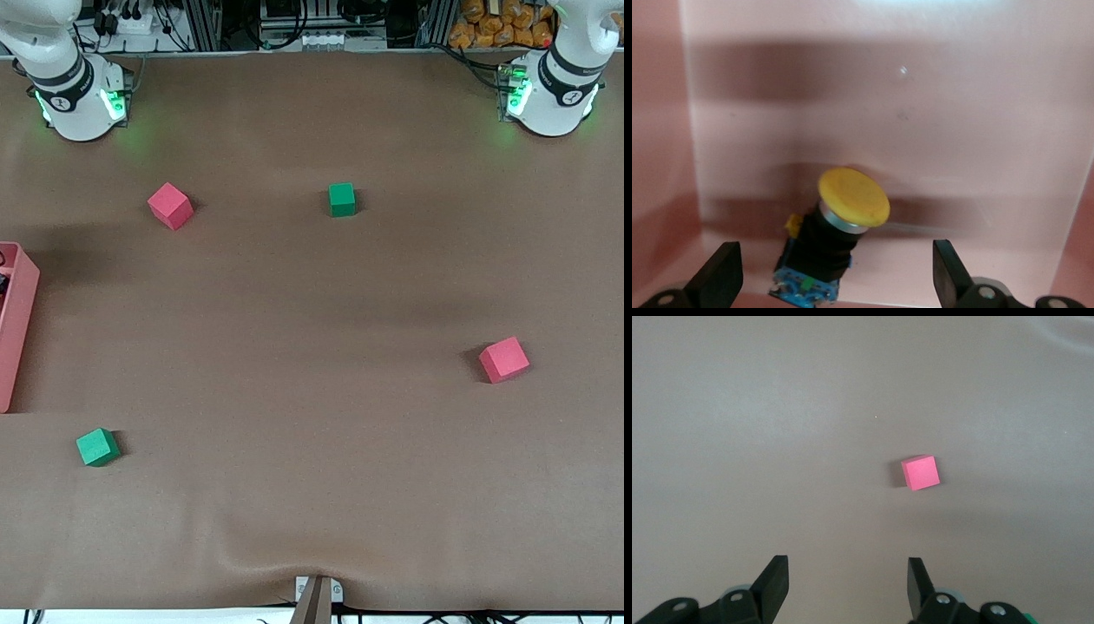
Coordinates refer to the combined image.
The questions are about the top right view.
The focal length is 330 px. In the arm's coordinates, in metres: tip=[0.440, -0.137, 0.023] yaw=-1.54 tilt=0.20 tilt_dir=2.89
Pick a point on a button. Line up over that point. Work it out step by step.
Button: pixel (837, 234)
Where the gripper would land: (838, 242)
Offset right in the image ≈ 0.000 m
Offset up in the image ≈ 0.006 m
Image right, in the arm's axes = (cos(yaw), sin(yaw)) = (cos(-1.54), sin(-1.54)) = (0.031, -1.000)
Image up, in the arm's axes = (-sin(yaw), cos(yaw)) = (1.000, 0.031)
Move = offset right * image right + offset up * image up = 0.000 * (0.031, -1.000) + 0.006 * (1.000, 0.031) = (0.006, 0.000) m
Target = tip + move = (0.440, -0.137) + (0.006, 0.000) = (0.446, -0.137) m
Distance to move = sqrt(0.006^2 + 0.000^2) = 0.006 m
Already lined up (within 0.02 m)? 0.006 < 0.02, so yes
